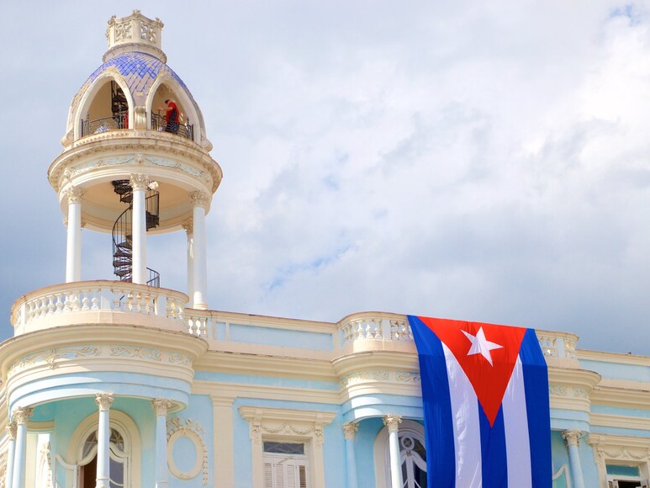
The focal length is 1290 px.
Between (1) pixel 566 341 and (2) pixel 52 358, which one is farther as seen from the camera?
(1) pixel 566 341

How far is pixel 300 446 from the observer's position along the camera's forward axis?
2925cm

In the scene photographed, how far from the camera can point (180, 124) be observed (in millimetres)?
33889

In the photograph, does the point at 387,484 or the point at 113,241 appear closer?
the point at 387,484

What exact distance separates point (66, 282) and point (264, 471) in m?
6.22

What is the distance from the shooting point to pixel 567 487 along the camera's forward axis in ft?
102

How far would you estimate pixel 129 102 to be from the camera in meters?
32.7

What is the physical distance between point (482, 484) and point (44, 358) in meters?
10.1

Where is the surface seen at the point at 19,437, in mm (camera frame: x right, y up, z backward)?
(-6307, -4006, -26486)

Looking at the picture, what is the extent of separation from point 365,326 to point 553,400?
5079mm

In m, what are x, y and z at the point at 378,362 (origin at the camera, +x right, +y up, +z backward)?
(1.21, -2.67, -29.10)

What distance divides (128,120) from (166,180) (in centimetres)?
212

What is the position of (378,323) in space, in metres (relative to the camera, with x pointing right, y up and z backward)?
(1.25, -1.84, -29.88)

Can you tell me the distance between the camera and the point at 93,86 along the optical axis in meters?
33.5

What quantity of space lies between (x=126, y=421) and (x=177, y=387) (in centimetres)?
157

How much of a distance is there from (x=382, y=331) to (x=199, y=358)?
14.3 ft

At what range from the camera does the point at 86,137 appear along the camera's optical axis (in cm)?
3228

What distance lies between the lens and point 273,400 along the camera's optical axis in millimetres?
28981

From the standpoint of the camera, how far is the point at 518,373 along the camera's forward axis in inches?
1198

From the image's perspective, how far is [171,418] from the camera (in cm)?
2763

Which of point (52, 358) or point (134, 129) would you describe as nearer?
point (52, 358)
